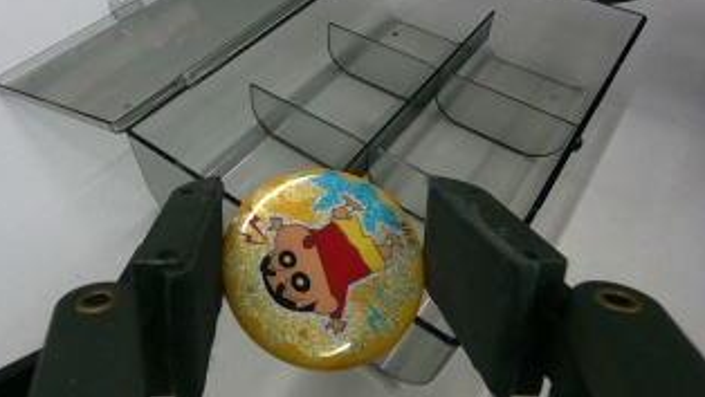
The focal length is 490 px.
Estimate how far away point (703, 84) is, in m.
0.248
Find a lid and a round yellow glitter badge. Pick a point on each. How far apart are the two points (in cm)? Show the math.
Lid: at (174, 32), depth ≈ 28.0 cm
Round yellow glitter badge: at (322, 261), depth ≈ 8.8 cm
Offset across the image ≈ 12.3 cm
Depth offset = 28.0 - 8.8 = 19.2 cm
Straight-line distance = sqrt(offset across the image^2 + depth offset^2) = sqrt(12.3^2 + 19.2^2) = 22.8 cm
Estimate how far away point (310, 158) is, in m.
0.214
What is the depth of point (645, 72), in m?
0.254
